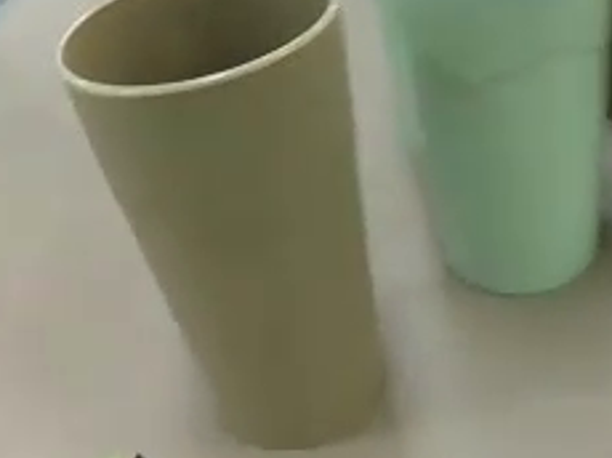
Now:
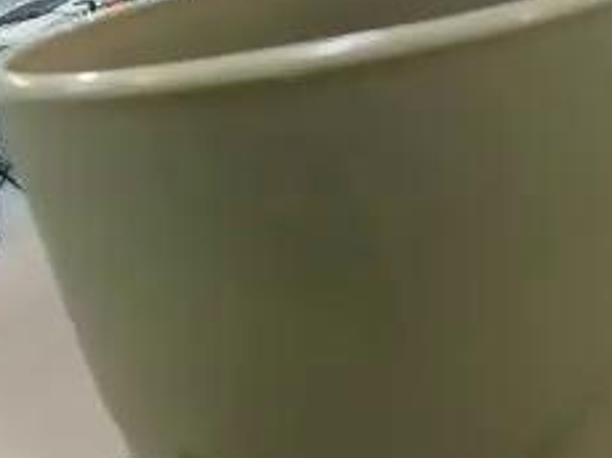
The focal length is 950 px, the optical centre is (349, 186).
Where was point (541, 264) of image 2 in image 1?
[281, 142]
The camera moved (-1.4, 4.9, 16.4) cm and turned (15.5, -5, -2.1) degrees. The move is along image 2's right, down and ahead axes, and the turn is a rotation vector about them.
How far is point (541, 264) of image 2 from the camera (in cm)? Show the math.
Same point in image 1: (281, 142)
Lens distortion: small
With the camera's turn undone = (281, 142) rotated by (-15.5, 5, 2.1) degrees = (361, 402)
Parallax in x = 361 − 541 = -180 px
Pixels from centre = 361 − 349 = 12 px
Depth = (focal length × move right − pixels from centre × move ahead) ÷ parallax = (950 × (-1.4) − 12 × 16.4) ÷ (-180) = (-1330 − 196.8) ÷ (-180) = -1526.8 ÷ (-180) = 8.5 cm
